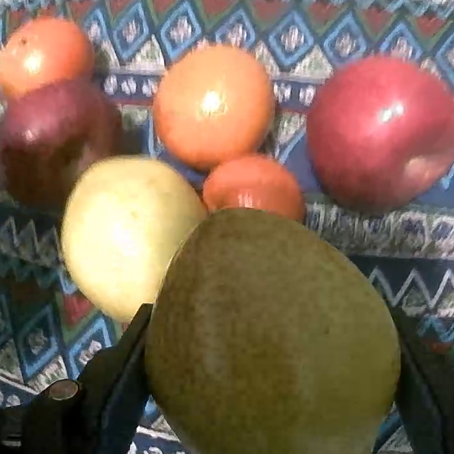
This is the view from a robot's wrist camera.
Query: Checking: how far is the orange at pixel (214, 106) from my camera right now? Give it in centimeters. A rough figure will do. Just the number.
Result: 17
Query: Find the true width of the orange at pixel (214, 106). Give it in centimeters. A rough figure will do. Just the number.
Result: 6
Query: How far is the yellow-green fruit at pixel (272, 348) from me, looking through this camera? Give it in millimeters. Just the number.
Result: 78
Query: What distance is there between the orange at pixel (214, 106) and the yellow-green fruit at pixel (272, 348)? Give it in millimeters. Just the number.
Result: 123
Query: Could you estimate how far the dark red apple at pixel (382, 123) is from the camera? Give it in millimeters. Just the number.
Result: 149
